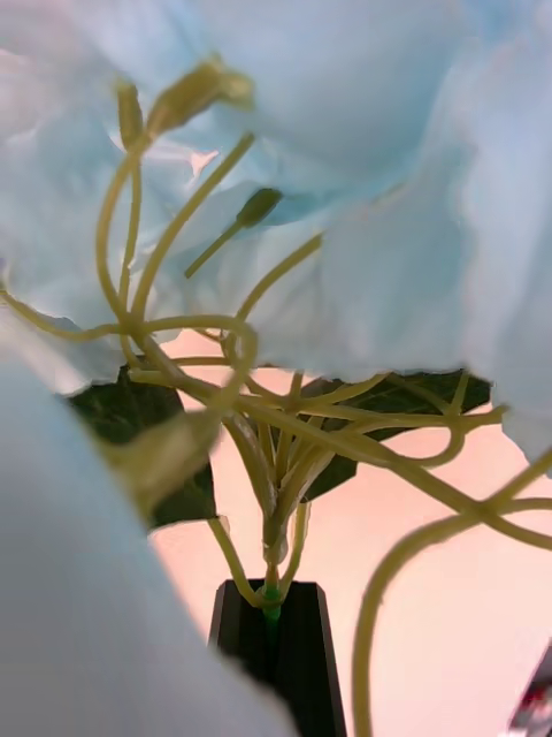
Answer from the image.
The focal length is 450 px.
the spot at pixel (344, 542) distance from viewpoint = 30.3 centimetres
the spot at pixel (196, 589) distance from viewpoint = 28.1 centimetres
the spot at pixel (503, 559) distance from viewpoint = 33.4 centimetres
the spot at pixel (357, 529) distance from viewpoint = 30.5 centimetres
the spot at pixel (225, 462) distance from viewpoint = 28.4 centimetres
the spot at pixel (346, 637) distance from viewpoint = 30.8 centimetres
